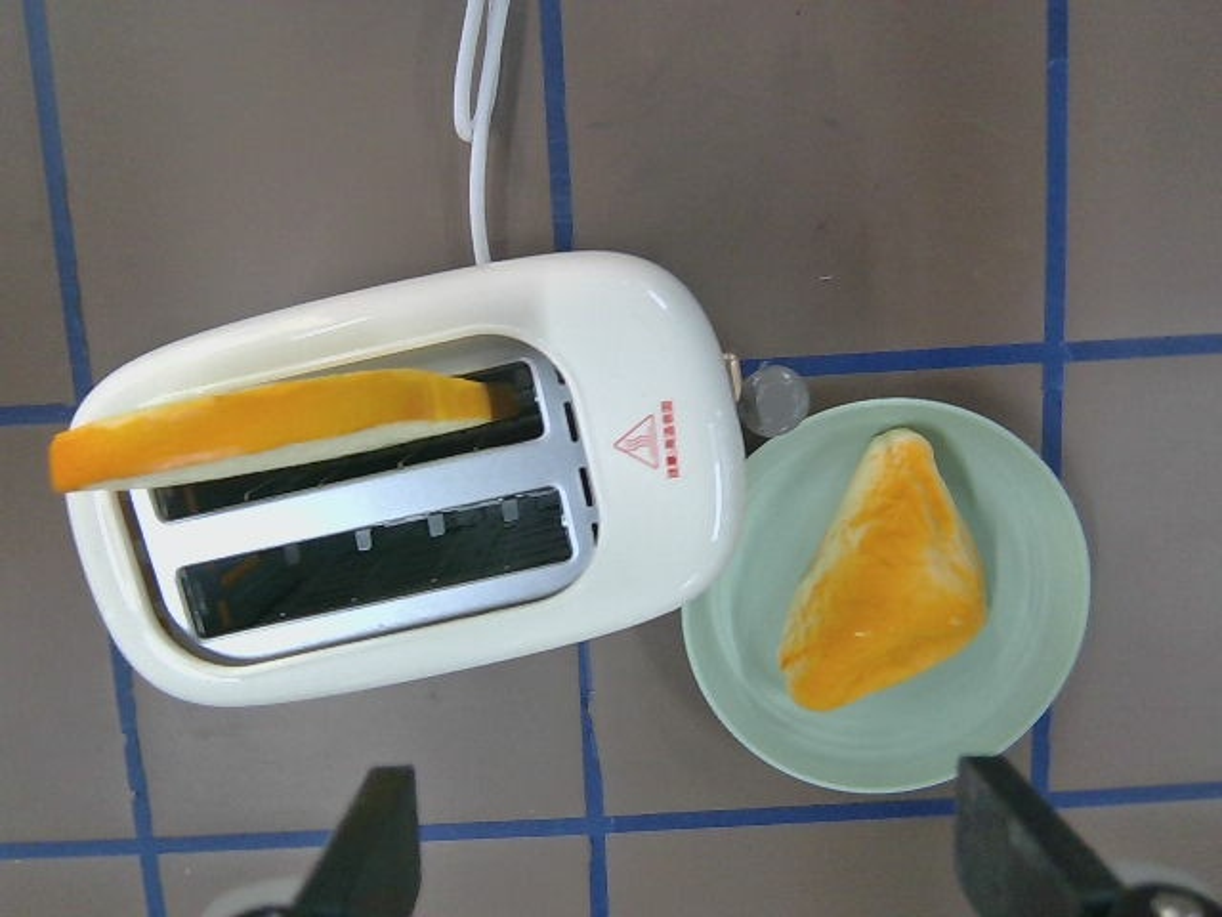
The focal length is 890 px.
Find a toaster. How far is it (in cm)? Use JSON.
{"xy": [558, 524], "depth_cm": 30.9}
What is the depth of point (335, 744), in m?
0.47
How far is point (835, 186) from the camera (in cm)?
42.6
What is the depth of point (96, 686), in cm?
47.3
